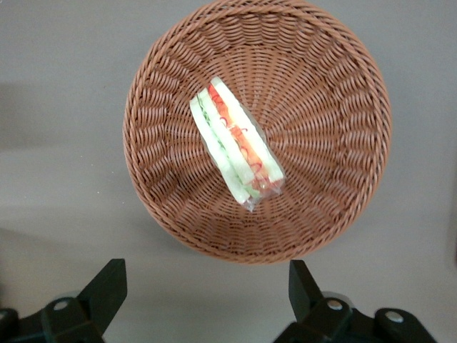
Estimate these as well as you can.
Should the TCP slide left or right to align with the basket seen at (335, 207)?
Right.
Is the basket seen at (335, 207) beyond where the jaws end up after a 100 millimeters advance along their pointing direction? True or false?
True.
